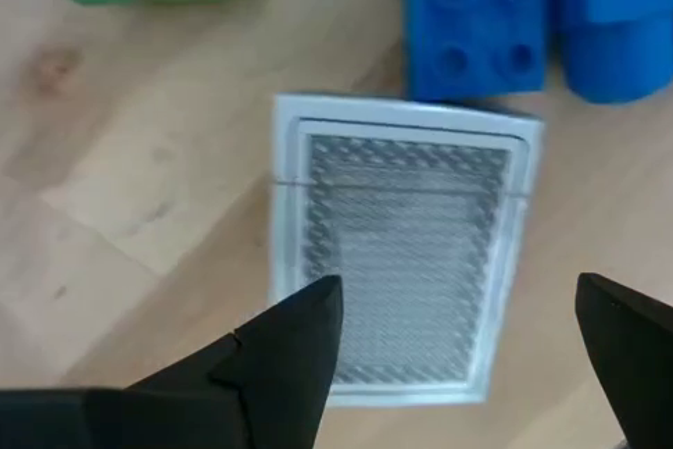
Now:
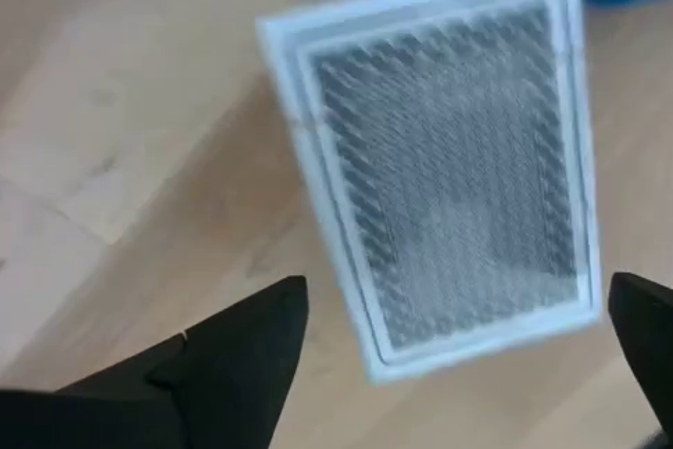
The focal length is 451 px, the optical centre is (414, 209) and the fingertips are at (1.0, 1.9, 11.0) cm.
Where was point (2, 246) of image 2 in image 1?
[64, 275]
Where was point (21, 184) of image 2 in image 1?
[86, 224]
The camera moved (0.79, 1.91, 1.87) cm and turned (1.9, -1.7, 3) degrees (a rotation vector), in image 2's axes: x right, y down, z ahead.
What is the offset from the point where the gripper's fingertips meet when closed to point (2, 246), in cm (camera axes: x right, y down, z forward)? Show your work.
Match in image 1: (64, 275)
Lens distortion: small
With the camera's turn undone = (64, 275) rotated by (-1.9, 1.7, -3) degrees = (87, 306)
Parallax in x = 87 − 2 = 85 px
Pixels from centre = 87 − 414 = -327 px
Depth = (focal length × move right − pixels from centre × move ahead) ÷ parallax = (451 × 0.79 − (-327) × 1.87) ÷ 85 = (356.29 − (-611.49)) ÷ 85 = 967.78 ÷ 85 = 11.4 cm
Right of the camera ≈ -10.6 cm
Down from the camera ≈ 0.9 cm
From the fingertips = (right, down, depth) − fingertips = (-10.6, 0.9, 11.4) − (1.0, 1.9, 11.0) = (-11.6, -1.0, 0.4) cm
Would the fingertips close on that exact spot? no
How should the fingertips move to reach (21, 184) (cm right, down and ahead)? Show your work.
Match in image 1: (86, 224)
Lens distortion: small
With the camera's turn undone = (86, 224) rotated by (-1.9, 1.7, -3) degrees = (107, 255)
Parallax in x = 107 − 21 = 86 px
Pixels from centre = 107 − 414 = -307 px
Depth = (focal length × move right − pixels from centre × move ahead) ÷ parallax = (451 × 0.79 − (-307) × 1.87) ÷ 86 = (356.29 − (-574.09)) ÷ 86 = 930.38 ÷ 86 = 10.8 cm
Right of the camera ≈ -9.6 cm
Down from the camera ≈ -0.6 cm
From the fingertips = (right, down, depth) − fingertips = (-9.6, -0.6, 10.8) − (1.0, 1.9, 11.0) = (-10.6, -2.5, -0.2) cm
Would the fingertips close on that exact spot? no
